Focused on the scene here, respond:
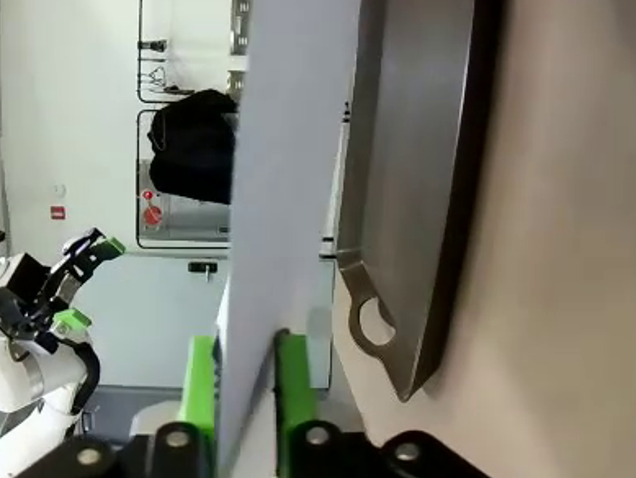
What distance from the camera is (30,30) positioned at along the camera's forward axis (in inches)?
144.80

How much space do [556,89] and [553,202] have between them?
2.55 inches

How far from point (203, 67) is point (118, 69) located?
0.61m

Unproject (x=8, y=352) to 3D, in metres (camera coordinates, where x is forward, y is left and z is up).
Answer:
(0.644, 0.373, -0.146)

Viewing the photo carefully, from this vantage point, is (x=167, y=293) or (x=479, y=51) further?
(x=167, y=293)

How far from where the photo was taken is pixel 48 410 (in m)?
0.81

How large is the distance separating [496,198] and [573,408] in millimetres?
156

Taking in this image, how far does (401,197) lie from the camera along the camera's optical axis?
0.57 metres

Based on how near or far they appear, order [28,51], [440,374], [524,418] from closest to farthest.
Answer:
[524,418]
[440,374]
[28,51]

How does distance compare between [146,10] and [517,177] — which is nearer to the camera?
[517,177]

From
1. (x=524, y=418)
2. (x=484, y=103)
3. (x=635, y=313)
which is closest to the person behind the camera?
(x=635, y=313)

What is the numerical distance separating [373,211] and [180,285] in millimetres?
4123

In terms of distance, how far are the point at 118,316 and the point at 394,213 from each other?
14.590 feet

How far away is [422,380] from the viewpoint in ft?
1.55

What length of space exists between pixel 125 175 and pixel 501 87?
4.16 metres

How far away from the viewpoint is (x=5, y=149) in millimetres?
4006

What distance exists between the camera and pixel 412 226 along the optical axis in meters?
0.54

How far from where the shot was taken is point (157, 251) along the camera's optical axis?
448.4cm

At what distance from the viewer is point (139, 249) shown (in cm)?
445.2

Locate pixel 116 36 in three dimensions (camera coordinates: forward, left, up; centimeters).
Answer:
(379.8, 139.4, 141.6)

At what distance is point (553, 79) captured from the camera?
0.32 metres

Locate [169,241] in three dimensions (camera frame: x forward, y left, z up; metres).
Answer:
(4.487, 1.151, -0.026)

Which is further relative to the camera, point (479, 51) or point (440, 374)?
point (440, 374)
